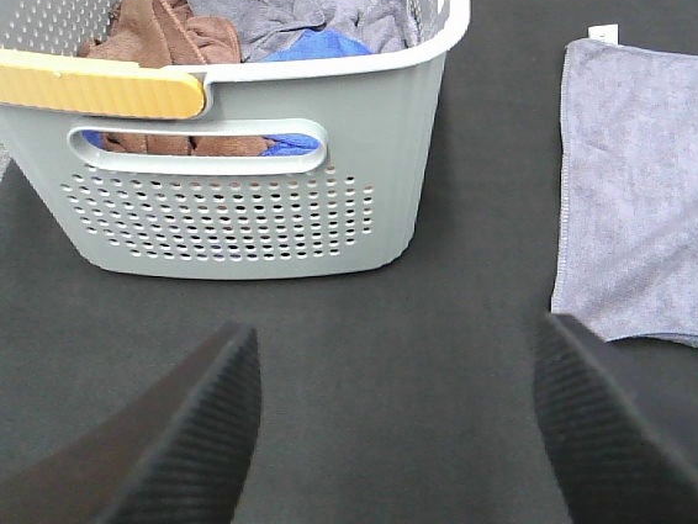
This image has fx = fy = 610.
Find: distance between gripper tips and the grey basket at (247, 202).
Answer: 22.7 cm
